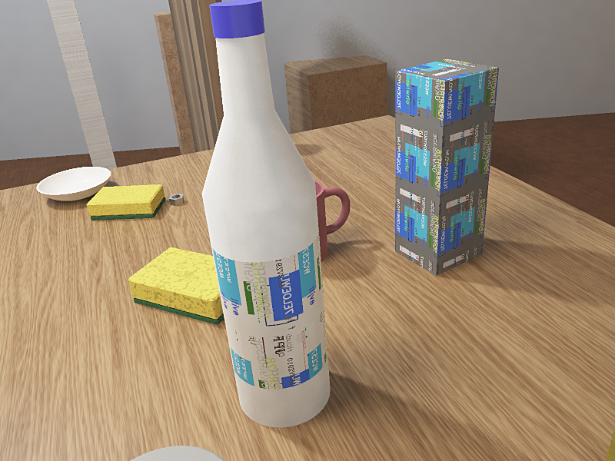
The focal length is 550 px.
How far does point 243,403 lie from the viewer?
1.416 ft

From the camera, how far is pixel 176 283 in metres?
0.556

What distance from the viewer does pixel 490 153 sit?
56.1 centimetres

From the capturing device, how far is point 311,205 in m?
0.357

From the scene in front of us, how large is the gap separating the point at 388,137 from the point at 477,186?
44.3cm

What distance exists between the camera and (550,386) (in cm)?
43.8

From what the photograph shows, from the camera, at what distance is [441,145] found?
20.40 inches

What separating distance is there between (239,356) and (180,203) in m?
0.440

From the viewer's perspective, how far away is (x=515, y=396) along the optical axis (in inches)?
16.98

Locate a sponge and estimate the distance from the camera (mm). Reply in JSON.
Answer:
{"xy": [180, 285], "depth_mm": 552}

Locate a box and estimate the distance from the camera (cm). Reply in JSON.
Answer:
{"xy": [443, 160], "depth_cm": 52.6}

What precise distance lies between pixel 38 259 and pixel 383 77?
2424mm

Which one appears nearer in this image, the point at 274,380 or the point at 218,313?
the point at 274,380

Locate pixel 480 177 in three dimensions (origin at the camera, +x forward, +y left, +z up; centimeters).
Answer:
(56.7, -18.0, 5.5)

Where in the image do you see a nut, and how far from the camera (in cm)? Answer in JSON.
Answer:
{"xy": [176, 200], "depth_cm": 79.3}

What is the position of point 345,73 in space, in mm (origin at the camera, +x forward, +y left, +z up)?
(2755, -192, 793)

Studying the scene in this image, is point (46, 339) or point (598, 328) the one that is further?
point (46, 339)

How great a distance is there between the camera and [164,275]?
57.1cm

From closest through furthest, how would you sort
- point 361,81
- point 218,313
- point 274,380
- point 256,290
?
point 256,290, point 274,380, point 218,313, point 361,81

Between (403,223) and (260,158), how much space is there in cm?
31.0
